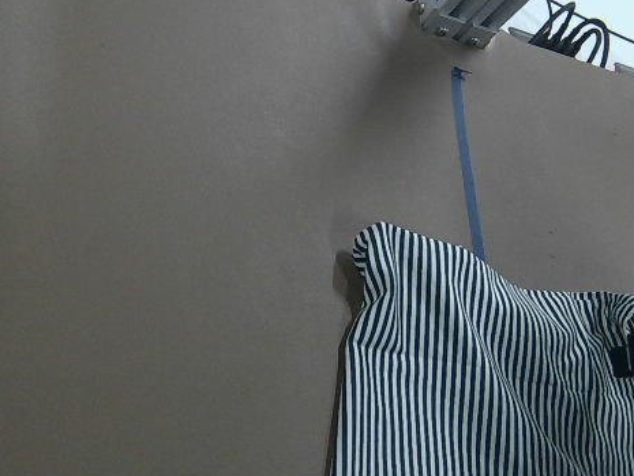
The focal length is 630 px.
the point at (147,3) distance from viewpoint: 42.6 cm
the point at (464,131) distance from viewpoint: 51.2 cm
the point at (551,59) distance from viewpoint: 60.0 cm
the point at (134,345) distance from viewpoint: 34.2 cm
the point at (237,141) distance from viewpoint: 41.7 cm
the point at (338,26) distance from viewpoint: 49.5 cm
